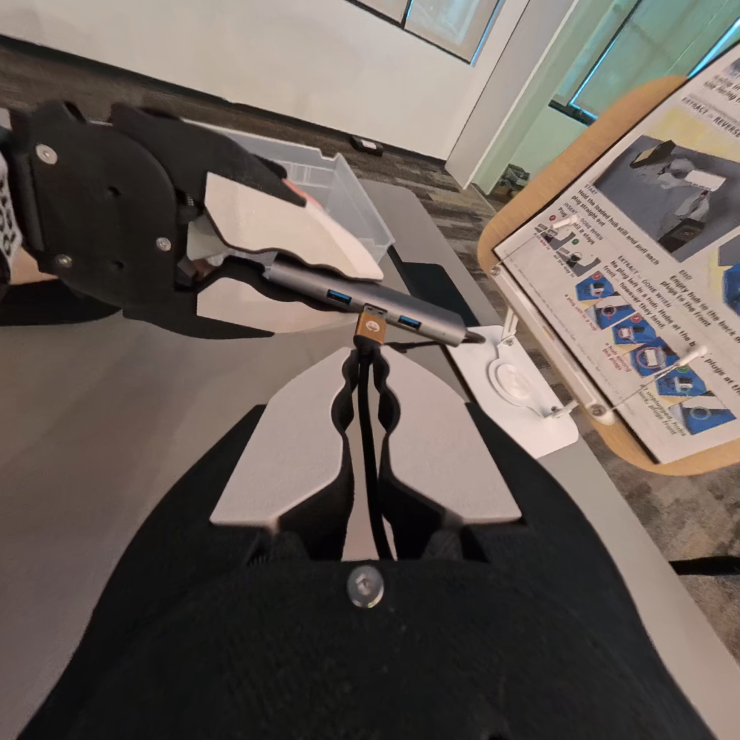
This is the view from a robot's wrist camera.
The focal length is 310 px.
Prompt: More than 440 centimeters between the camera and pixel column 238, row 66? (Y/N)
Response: N

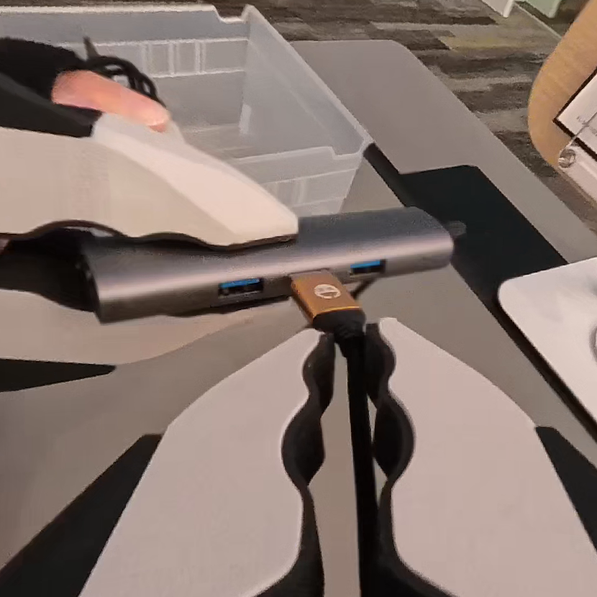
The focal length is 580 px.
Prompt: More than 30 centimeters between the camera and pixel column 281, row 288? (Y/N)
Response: N

